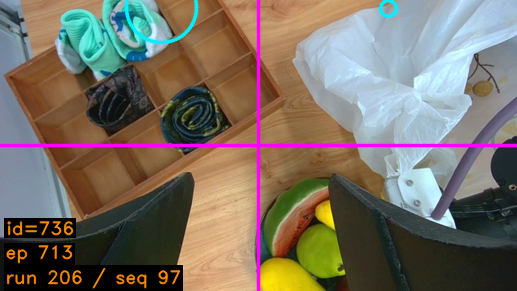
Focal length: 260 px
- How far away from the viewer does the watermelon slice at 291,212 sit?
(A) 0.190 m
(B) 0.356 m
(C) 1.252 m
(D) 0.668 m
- B
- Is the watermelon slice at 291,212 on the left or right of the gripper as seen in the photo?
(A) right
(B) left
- A
